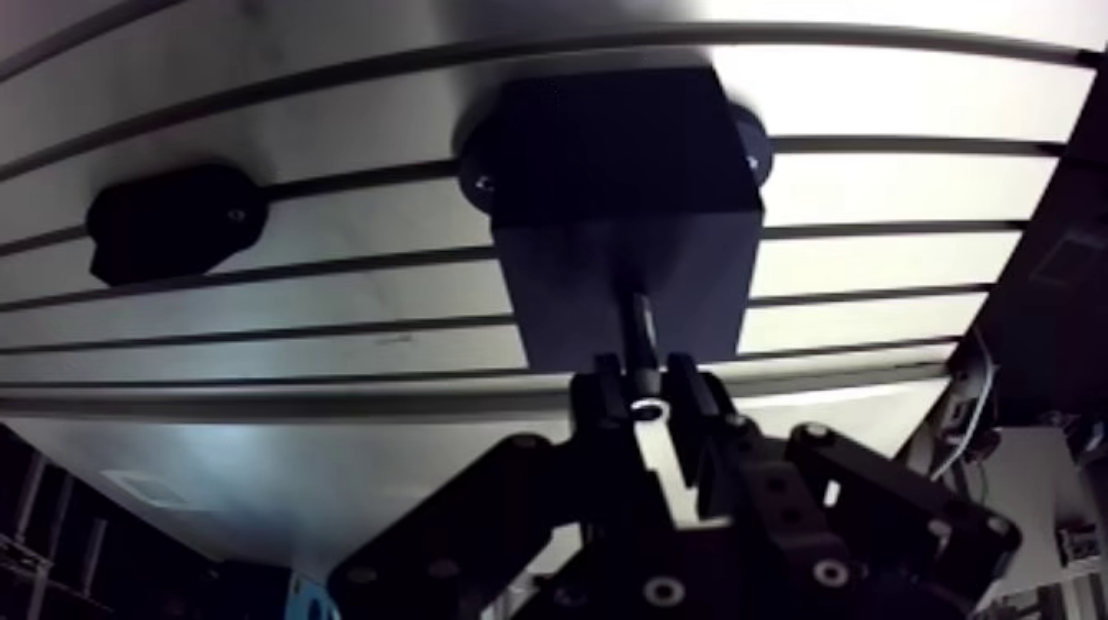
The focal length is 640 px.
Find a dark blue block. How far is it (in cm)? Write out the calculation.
Location: (619, 183)
Endpoints: (491, 230), (762, 206)
Span in the image = √((762 − 491)² + (230 − 206)²) = 272 px
True span ≈ 7.3 cm
Distance from the camera = focal length × true span ÷ span in the image = 640 × 7.3 ÷ 272 = 17.2 cm
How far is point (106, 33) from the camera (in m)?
0.18
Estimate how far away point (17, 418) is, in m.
0.44
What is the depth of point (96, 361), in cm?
37.6
